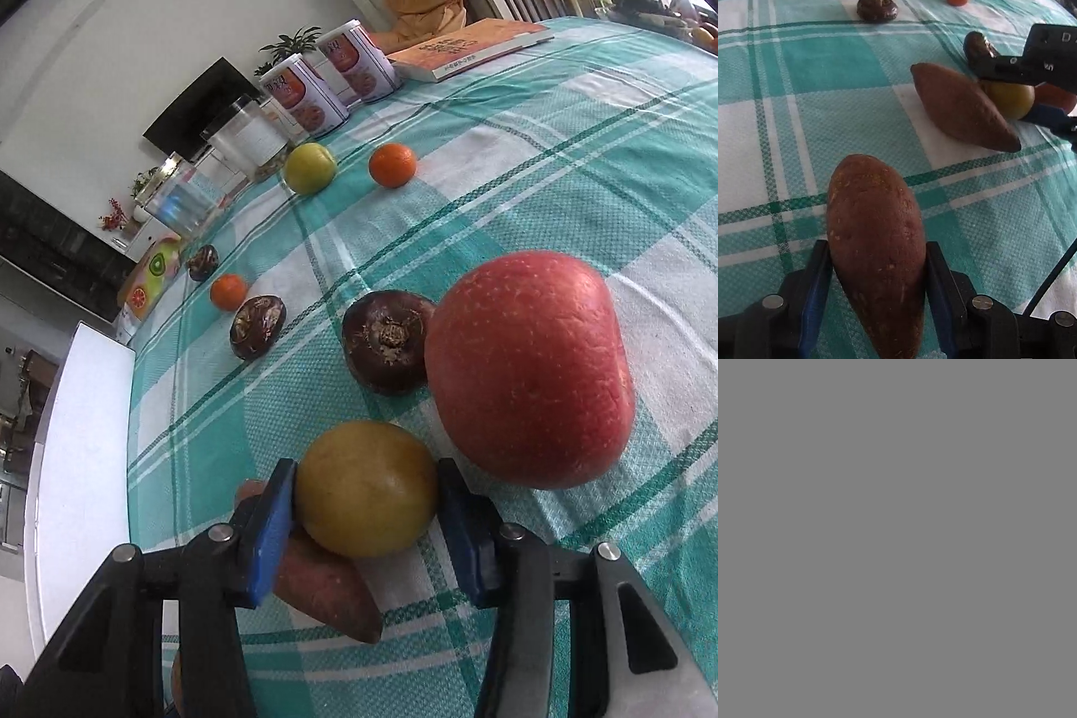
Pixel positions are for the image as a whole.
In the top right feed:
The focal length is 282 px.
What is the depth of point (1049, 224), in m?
0.176
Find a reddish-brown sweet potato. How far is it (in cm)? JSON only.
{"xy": [874, 262], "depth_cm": 9.9}
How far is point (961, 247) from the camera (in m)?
0.154
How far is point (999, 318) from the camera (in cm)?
6.8
